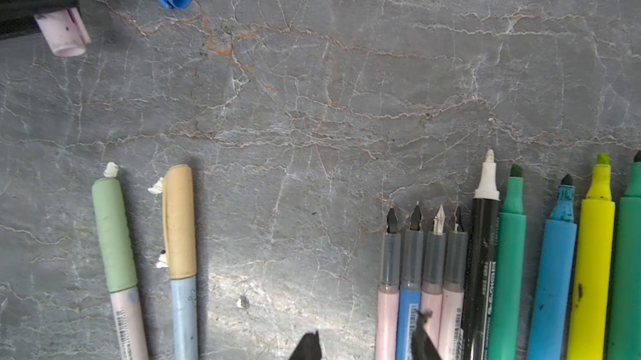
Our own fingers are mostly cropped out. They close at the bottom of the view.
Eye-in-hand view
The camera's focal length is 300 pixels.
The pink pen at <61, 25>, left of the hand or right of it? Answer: left
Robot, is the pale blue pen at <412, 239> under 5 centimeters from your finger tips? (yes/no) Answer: No.
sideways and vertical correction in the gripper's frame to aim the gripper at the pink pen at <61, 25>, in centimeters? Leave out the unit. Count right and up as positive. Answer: [-15.1, 8.7]
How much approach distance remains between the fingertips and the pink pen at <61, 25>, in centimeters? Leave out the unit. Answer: 10.8
